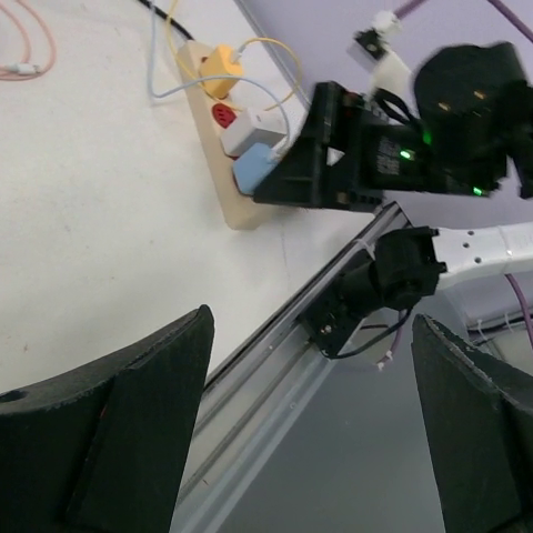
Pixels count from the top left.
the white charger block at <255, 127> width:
37 mm
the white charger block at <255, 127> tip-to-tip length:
74 mm
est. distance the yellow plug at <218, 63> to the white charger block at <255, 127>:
104 mm
